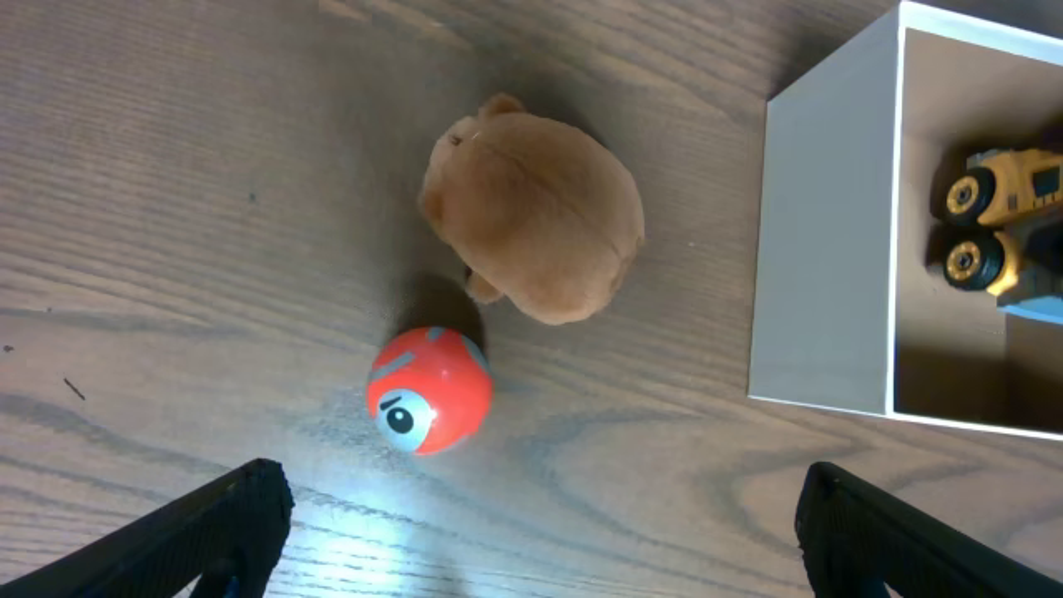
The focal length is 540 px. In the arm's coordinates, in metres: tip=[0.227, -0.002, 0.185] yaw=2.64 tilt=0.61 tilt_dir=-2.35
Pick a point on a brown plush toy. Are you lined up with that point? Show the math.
Brown plush toy: pixel (529, 196)
Where the gripper would land if lowered straight down: (469, 415)
Error right in the image ≈ 0.020 m
Error up in the image ≈ 0.092 m
Image right, in the arm's axes = (cos(yaw), sin(yaw)) = (cos(2.64), sin(2.64)) = (-0.877, 0.481)
Image up, in the arm's axes = (-sin(yaw), cos(yaw)) = (-0.481, -0.877)
Move = error right × image right + error up × image up = 0.020 × (-0.877, 0.481) + 0.092 × (-0.481, -0.877) = (-0.062, -0.071) m
Goal = tip + move = (0.227, -0.002) + (-0.062, -0.071) = (0.165, -0.073) m
Distance to move = √((-0.062)² + (-0.071)²) = 0.094 m
Lined up (within 0.02 m)? 0.094 ≥ 0.02, so no
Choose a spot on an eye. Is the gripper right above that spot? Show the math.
Eye: pixel (404, 414)
Where the gripper would land if lowered straight down: (469, 415)
Error right in the image ≈ -0.028 m
Error up in the image ≈ 0.001 m
Image right, in the arm's axes = (cos(yaw), sin(yaw)) = (cos(2.64), sin(2.64)) = (-0.877, 0.481)
Image up, in the arm's axes = (-sin(yaw), cos(yaw)) = (-0.481, -0.877)
Move = error right × image right + error up × image up = -0.028 × (-0.877, 0.481) + 0.001 × (-0.481, -0.877) = (0.024, -0.014) m
Goal = tip + move = (0.227, -0.002) + (0.024, -0.014) = (0.251, -0.016) m
Distance to move = √(0.024² + (-0.014)²) = 0.028 m
Lined up (within 0.02 m)? 0.028 ≥ 0.02, so no
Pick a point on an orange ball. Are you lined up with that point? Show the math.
Orange ball: pixel (429, 376)
Where the gripper would land if lowered straight down: (469, 415)
Error right in the image ≈ -0.017 m
Error up in the image ≈ 0.017 m
Image right, in the arm's axes = (cos(yaw), sin(yaw)) = (cos(2.64), sin(2.64)) = (-0.877, 0.481)
Image up, in the arm's axes = (-sin(yaw), cos(yaw)) = (-0.481, -0.877)
Move = error right × image right + error up × image up = -0.017 × (-0.877, 0.481) + 0.017 × (-0.481, -0.877) = (0.007, -0.023) m
Goal = tip + move = (0.227, -0.002) + (0.007, -0.023) = (0.234, -0.025) m
Distance to move = √(0.007² + (-0.023)²) = 0.024 m
Lined up (within 0.02 m)? 0.024 ≥ 0.02, so no
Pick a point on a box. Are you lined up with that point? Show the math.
Box: pixel (887, 346)
Where the gripper would land if lowered straight down: (469, 415)
Error right in the image ≈ 0.164 m
Error up in the image ≈ 0.032 m
Image right, in the arm's axes = (cos(yaw), sin(yaw)) = (cos(2.64), sin(2.64)) = (-0.877, 0.481)
Image up, in the arm's axes = (-sin(yaw), cos(yaw)) = (-0.481, -0.877)
Move = error right × image right + error up × image up = 0.164 × (-0.877, 0.481) + 0.032 × (-0.481, -0.877) = (-0.159, 0.051) m
Goal = tip + move = (0.227, -0.002) + (-0.159, 0.051) = (0.068, 0.049) m
Distance to move = √((-0.159)² + 0.051²) = 0.167 m
Lined up (within 0.02 m)? 0.167 ≥ 0.02, so no
